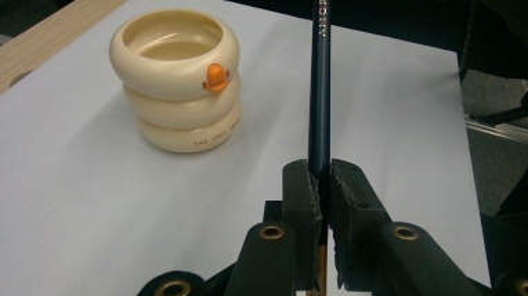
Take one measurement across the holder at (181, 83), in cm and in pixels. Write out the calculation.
True span ≈ 9.5 cm
Opposite edges: (123, 82), (240, 79)
Apparent span = √((240 - 123)² + (82 - 79)²) = 117 px
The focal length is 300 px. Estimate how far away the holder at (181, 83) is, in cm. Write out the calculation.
Distance from the camera = focal length × true span / apparent span = 300 × 9.5 / 117 = 24.4 cm
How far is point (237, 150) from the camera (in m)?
0.302
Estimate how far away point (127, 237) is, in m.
0.238
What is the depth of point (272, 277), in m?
0.054
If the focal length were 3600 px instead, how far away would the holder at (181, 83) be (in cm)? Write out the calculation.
Distance from the camera = focal length × true span / apparent span = 3600 × 9.5 / 117 = 292.3 cm
